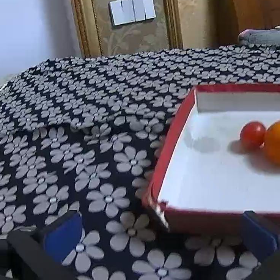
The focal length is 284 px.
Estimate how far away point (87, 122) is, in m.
0.34
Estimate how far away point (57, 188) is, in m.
0.26
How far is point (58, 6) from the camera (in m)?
0.88
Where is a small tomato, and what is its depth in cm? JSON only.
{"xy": [253, 135], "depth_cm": 25.7}
